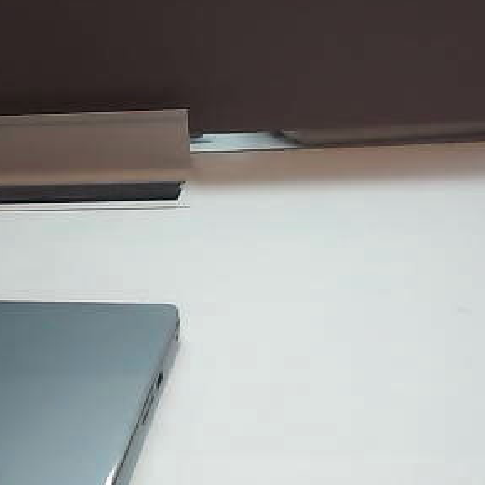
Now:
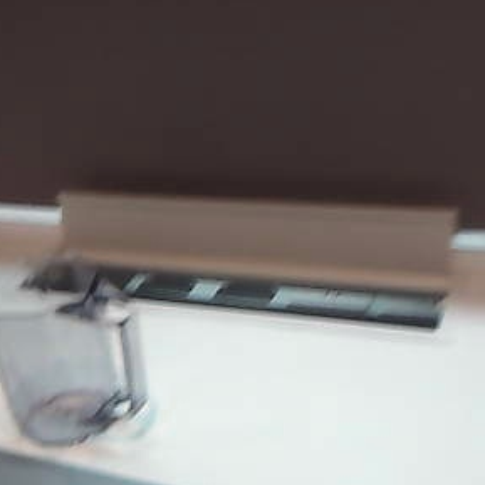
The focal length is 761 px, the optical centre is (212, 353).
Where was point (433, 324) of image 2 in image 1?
[174, 197]
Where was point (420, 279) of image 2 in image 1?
[160, 172]
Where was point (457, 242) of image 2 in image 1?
[192, 146]
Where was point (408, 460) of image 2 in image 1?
[144, 274]
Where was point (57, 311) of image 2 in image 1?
out of view
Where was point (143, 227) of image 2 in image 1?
out of view
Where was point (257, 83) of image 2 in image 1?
out of view
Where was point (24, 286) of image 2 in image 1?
out of view
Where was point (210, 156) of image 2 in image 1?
out of view
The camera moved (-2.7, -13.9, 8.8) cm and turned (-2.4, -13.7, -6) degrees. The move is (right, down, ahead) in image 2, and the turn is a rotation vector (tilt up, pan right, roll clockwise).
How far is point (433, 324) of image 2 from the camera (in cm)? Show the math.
In image 1: (174, 197)
Lens distortion: small
Without the rotation = (174, 197) rotated by (2.4, 13.7, 6) degrees = (377, 166)
Shift in y = 166 − 324 = -158 px
Pixels from centre = 166 − 353 = -187 px
Depth = (focal length × move down − pixels from centre × move ahead) ÷ shift = (761 × (-13.9) − (-187) × 8.8) ÷ (-158) = (-10577.9 − (-1645.6)) ÷ (-158) = -8932.3 ÷ (-158) = 56.5 cm
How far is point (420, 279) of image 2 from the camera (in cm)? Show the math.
In image 1: (160, 172)
Lens distortion: small
Without the rotation = (160, 172) rotated by (2.4, 13.7, 6) degrees = (365, 140)
Shift in y = 140 − 279 = -139 px
Pixels from centre = 140 − 353 = -213 px
Depth = (focal length × move down − pixels from centre × move ahead) ÷ shift = (761 × (-13.9) − (-213) × 8.8) ÷ (-139) = (-10577.9 − (-1874.4)) ÷ (-139) = -8703.5 ÷ (-139) = 62.6 cm
